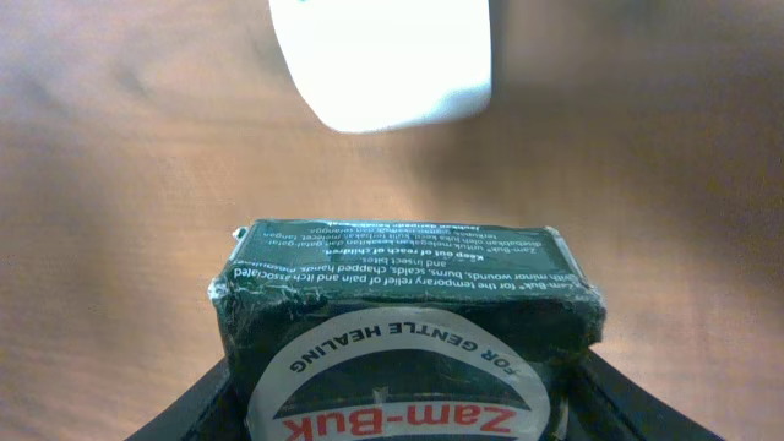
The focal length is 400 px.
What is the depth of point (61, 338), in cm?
25.6
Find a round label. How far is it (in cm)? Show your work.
Location: (369, 348)
Opposite edges: (262, 374), (535, 374)
Apparent size = 535 - 262 = 273 px
Real size: about 4.6 cm
Distance = focal length * real size / apparent size = 400 * 4.6 / 273 = 6.7 cm
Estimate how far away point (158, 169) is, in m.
0.254
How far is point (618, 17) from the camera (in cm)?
20.0
